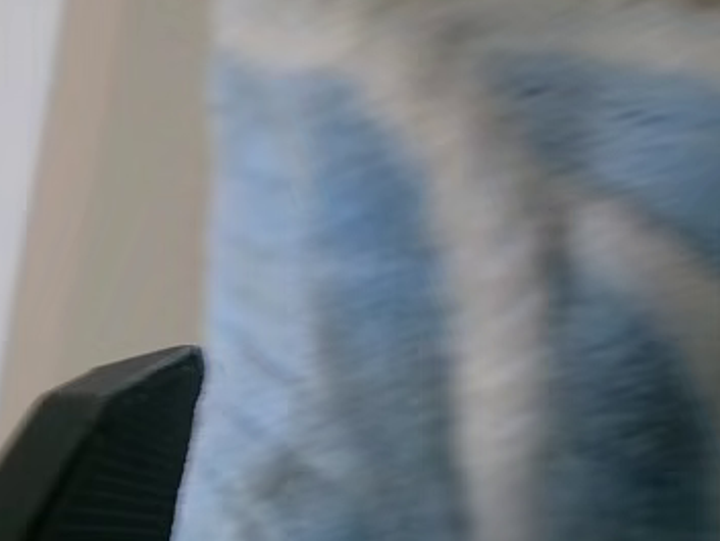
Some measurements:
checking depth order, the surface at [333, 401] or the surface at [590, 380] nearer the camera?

the surface at [590, 380]

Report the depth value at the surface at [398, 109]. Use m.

around 0.09 m

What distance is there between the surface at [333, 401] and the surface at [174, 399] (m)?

around 0.02 m

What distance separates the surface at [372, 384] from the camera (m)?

around 0.09 m

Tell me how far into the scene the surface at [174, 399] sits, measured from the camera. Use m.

around 0.09 m

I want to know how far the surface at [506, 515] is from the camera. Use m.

around 0.07 m

